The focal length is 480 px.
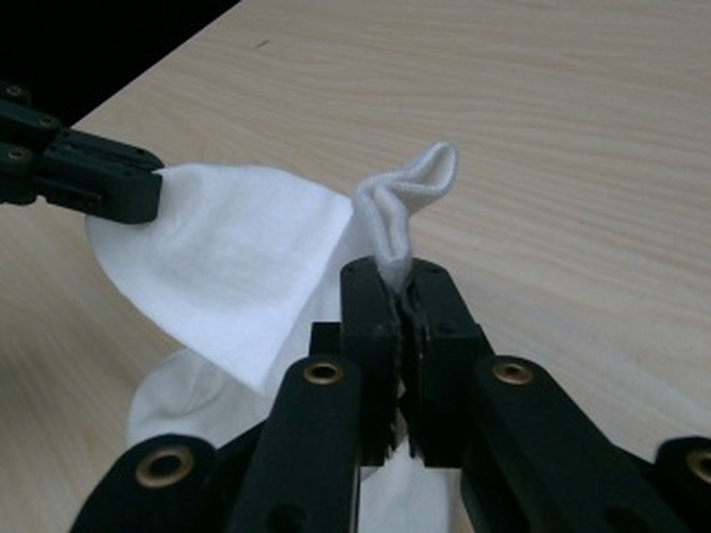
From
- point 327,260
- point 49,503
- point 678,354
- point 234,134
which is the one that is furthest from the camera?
point 234,134

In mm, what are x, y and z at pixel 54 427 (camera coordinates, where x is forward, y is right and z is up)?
(249, -158, -84)

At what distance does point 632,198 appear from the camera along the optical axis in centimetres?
24.2

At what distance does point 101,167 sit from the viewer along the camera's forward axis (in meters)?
0.173

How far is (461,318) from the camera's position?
7.8cm

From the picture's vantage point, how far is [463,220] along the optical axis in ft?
0.856

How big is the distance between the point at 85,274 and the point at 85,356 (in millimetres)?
69

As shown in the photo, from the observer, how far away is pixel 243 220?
17.9cm

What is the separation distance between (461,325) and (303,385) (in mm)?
27

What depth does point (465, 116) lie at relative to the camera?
31.3cm

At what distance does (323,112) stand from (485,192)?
151 millimetres

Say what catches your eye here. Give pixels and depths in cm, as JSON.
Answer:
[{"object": "sock", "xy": [245, 260], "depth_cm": 17.7}]

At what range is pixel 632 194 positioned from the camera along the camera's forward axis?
0.243 meters

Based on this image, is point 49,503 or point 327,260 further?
point 49,503

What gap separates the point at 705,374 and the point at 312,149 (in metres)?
0.253

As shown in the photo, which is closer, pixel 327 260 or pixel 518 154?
pixel 327 260

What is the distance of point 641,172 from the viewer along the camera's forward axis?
0.819 feet

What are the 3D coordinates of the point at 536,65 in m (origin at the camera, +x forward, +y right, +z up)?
(0.326, 0.122, 0.136)
